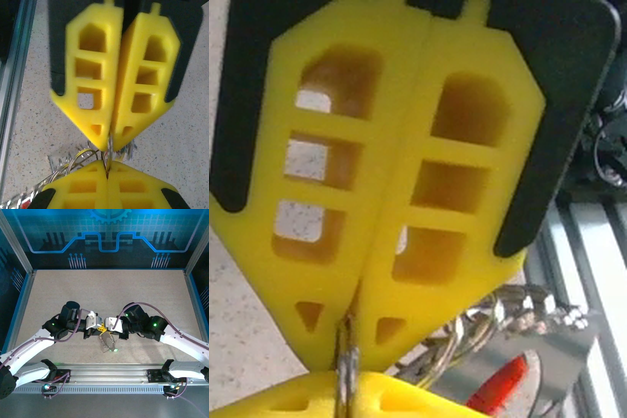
sensor-to-spot at [365, 101] distance: 8.3 centimetres
the spot at [400, 311] camera distance: 9.6 centimetres
the spot at [266, 32]/the spot at [328, 342] farther from lens: the spot at [328, 342]
the spot at [530, 14] distance to camera: 8.0 centimetres
3D distance between the spot at [365, 101] and the spot at [531, 234]: 3.3 centimetres
